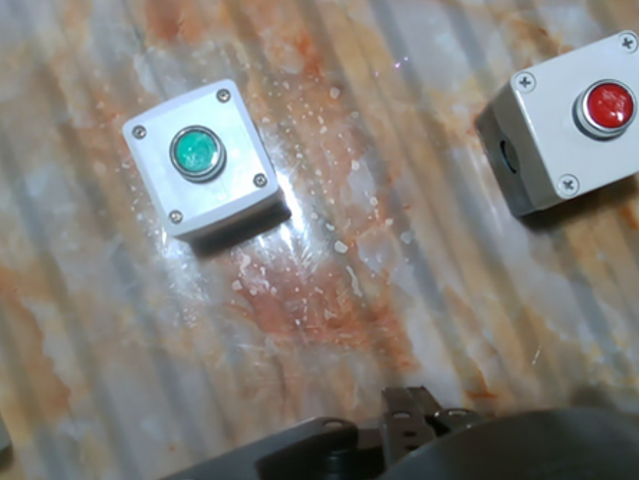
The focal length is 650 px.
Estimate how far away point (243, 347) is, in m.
0.430
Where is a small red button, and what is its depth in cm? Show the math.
Position in the image: (609, 105)
Endpoints: (586, 106), (633, 106)
Apparent span = 633 - 586 = 47 px
Real span ~ 2.4 cm
Depth = focal length * real span / apparent span = 650 * 2.4 / 47 = 33.2 cm
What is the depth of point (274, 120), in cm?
44.1
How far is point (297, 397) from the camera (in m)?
0.427
